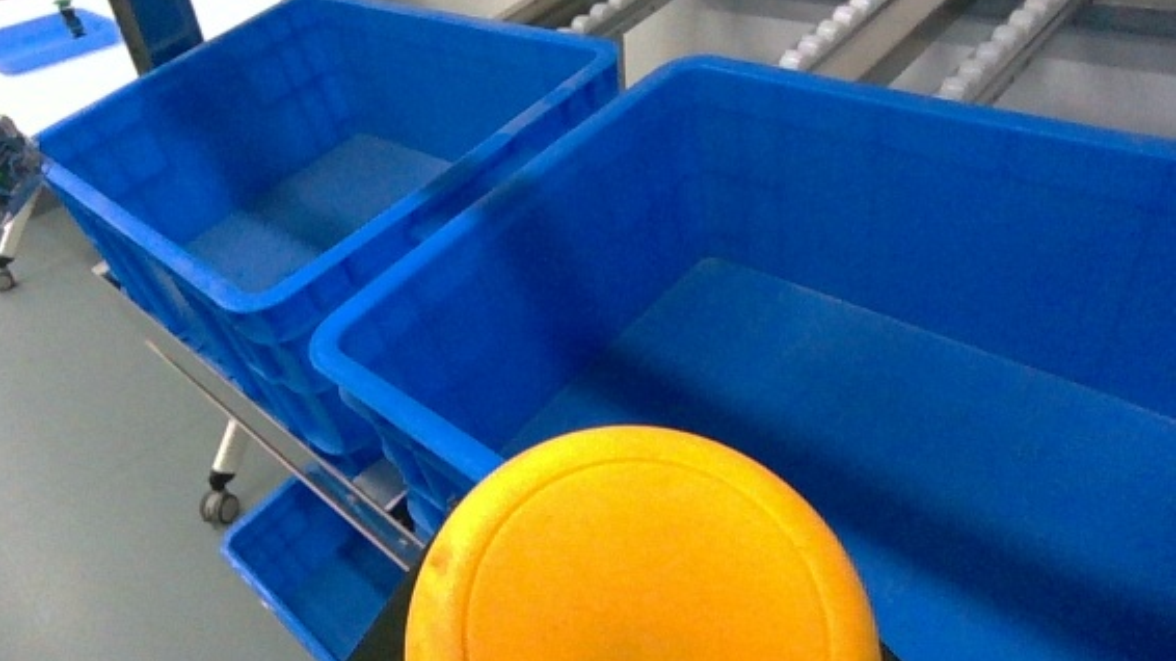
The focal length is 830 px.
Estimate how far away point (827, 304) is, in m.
0.564
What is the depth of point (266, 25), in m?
0.809
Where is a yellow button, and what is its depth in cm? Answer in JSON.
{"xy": [647, 635], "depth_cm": 6.5}
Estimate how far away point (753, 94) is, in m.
0.508
